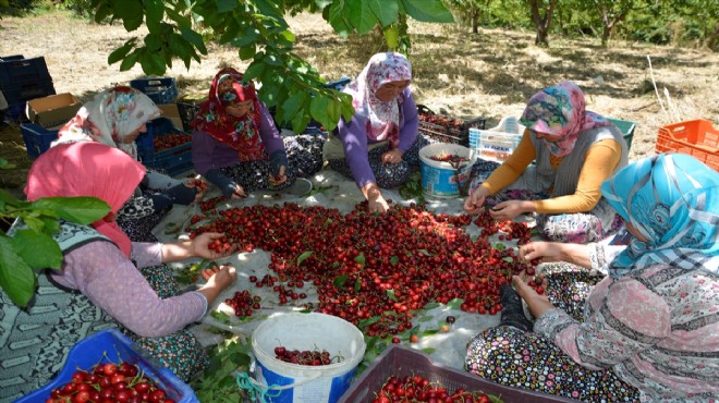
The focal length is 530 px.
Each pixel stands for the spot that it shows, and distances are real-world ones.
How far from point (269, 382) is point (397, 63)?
2950mm

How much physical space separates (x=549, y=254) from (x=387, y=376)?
1433 mm

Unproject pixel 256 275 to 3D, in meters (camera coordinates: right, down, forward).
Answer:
(-0.73, 0.52, 3.72)

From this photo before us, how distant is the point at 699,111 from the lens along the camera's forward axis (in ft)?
25.1

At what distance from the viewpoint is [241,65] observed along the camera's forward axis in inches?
421

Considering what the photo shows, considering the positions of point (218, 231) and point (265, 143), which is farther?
point (265, 143)

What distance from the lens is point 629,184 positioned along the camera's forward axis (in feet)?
7.60

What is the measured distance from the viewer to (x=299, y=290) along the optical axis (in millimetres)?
3588

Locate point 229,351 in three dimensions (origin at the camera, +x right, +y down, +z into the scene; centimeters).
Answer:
(-73, 84, 296)

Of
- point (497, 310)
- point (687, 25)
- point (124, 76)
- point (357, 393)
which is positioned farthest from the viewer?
point (687, 25)

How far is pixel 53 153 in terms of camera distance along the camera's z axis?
2383 millimetres

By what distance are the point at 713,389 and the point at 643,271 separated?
58 centimetres

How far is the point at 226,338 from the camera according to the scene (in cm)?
314

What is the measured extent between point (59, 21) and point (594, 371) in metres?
20.1

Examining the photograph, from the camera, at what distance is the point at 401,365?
246 centimetres

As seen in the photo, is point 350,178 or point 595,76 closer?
point 350,178

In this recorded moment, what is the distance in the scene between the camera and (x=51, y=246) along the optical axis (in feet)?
3.82

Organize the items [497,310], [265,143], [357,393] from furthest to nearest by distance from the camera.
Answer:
[265,143], [497,310], [357,393]

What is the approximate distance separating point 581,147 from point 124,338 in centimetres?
317

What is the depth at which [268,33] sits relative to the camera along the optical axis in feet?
8.83

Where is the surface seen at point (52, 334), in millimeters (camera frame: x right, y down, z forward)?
(-1327, 577, 2283)

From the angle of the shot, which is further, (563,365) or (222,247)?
(222,247)

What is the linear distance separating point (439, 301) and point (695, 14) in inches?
706
